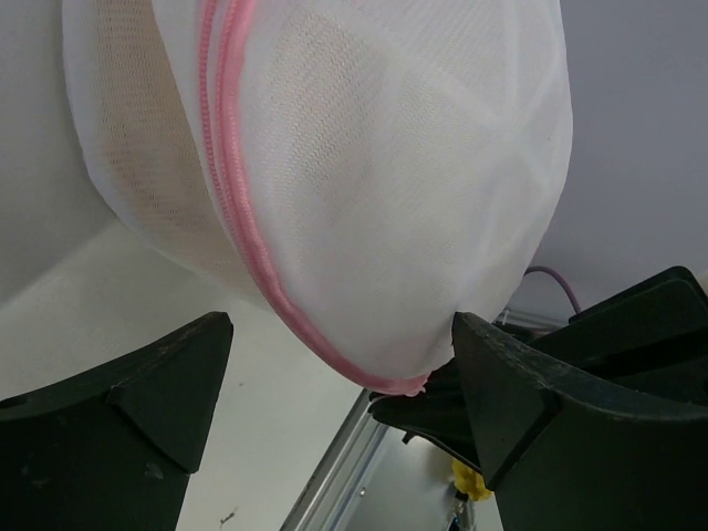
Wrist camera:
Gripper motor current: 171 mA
Query: Range to the laundry bag at (386, 166)? A rough figure will do. Answer in a sentence.
Result: I'd say 5 inches.
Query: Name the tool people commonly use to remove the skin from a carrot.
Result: A vegetable peeler
Query: Estimate how far the laundry bag at (386, 166) lies from the spot at (138, 133) in the physical scene. A rough figure will do. Tell me briefly.
Result: 4 inches or so.
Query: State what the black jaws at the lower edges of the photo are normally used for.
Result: They are used for gripping and holding objects.
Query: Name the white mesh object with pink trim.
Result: A mesh laundry bag
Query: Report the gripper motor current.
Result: The gripper motor current is 171 mA.
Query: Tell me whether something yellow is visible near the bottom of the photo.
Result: Yes, something yellow is visible near the bottom.
